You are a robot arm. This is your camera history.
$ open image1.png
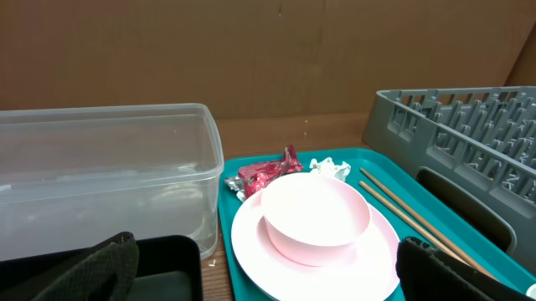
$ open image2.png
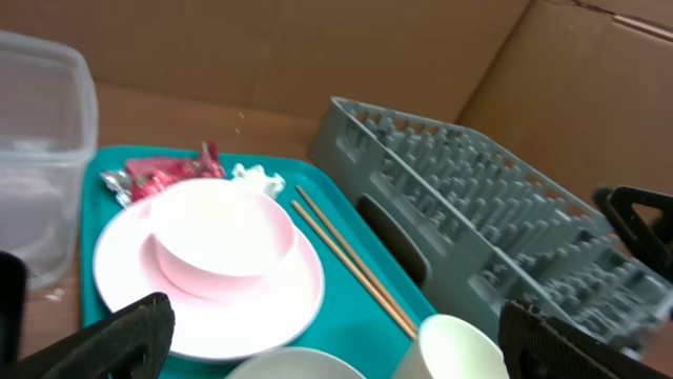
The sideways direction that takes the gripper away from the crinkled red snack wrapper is right.
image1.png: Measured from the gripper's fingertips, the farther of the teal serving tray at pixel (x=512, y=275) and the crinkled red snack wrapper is the teal serving tray.
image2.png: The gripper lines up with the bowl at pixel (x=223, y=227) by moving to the left.
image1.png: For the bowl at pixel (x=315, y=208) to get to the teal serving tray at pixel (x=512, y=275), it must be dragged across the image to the right.
